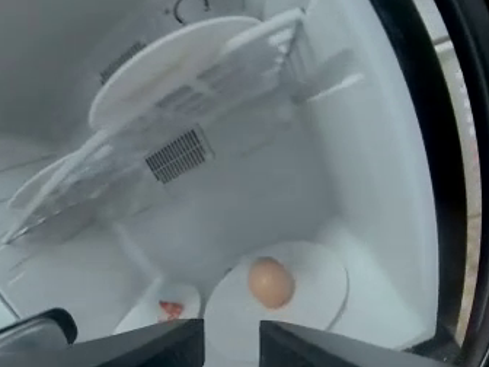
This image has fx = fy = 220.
Let's figure out how wide the egg is. No need to be exact. About 5 cm across.
Depth estimate for the egg, please. No need to be exact. The camera is 20 cm from the egg.
